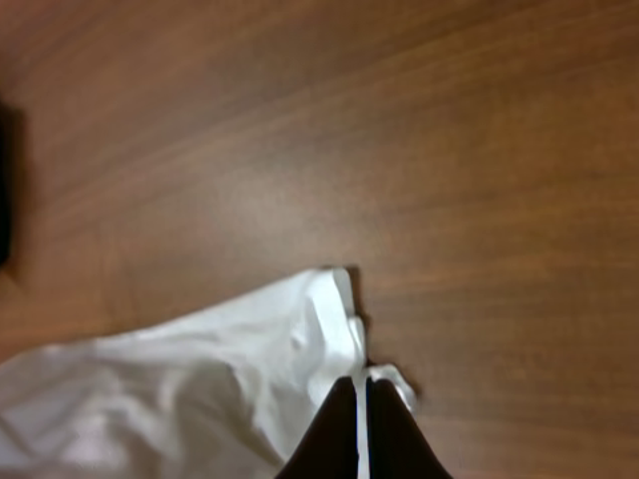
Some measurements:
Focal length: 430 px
**gripper to the white fabric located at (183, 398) move?? left right up down fwd back**
Left 6.1 in, down 7.6 in, forward 7.6 in

